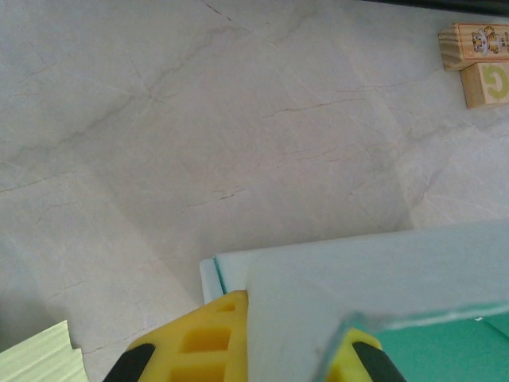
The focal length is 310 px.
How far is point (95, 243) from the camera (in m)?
0.16
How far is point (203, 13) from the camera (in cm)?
18.8
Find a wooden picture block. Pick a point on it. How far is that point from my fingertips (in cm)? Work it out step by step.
Where the fingertips would meet: at (252, 310), depth ≈ 9.3 cm
Wooden picture block: at (485, 79), depth ≈ 22.0 cm
Forward = object depth - fingertip depth = 22.0 - 9.3 = 12.7 cm
Right of the fingertips ≈ 16.7 cm
Down from the fingertips ≈ -11.5 cm
Total distance = √(forward² + right² + down²) = √(12.7² + 16.7² + (-11.5)²) = 23.9 cm
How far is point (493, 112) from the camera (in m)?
0.24
